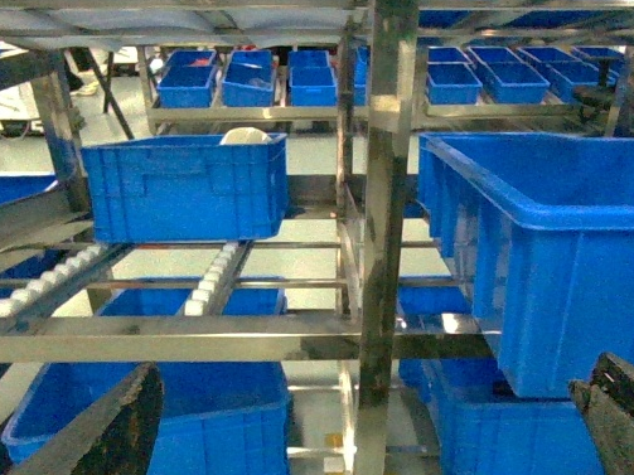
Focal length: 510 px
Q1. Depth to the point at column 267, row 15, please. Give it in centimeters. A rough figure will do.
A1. 75 centimeters

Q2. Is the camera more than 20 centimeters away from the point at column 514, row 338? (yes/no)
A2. yes

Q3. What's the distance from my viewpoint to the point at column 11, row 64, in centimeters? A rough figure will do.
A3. 104 centimeters

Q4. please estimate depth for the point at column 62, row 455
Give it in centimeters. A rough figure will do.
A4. 7 centimeters

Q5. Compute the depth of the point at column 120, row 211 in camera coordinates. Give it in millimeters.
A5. 864 millimeters

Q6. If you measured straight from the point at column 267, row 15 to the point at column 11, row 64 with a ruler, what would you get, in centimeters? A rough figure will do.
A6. 60 centimeters

